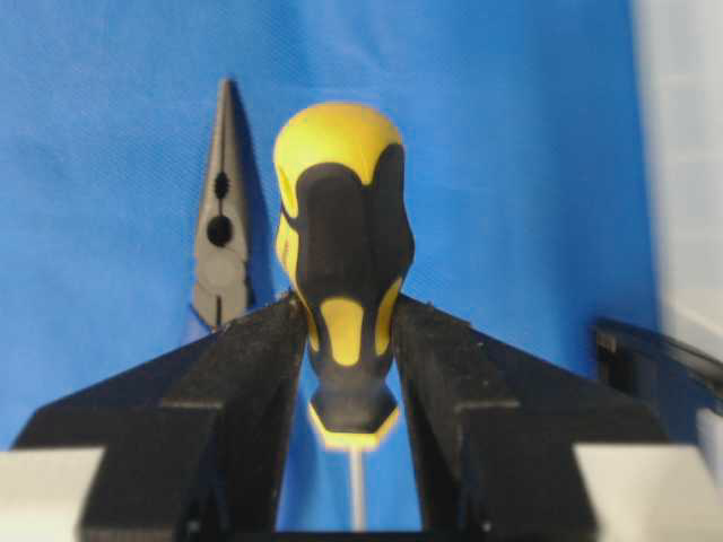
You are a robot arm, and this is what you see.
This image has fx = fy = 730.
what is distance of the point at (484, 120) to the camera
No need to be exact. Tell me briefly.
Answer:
0.24 meters or so.
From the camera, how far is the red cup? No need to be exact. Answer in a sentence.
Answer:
I'd need a view that shows the red cup, and this one doesn't.
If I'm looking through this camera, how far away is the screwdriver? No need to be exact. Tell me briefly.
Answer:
Depth: 0.12 meters.
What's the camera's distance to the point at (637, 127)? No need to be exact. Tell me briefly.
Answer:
0.23 meters.
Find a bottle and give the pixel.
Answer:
I don't see the bottle anywhere in the frame.
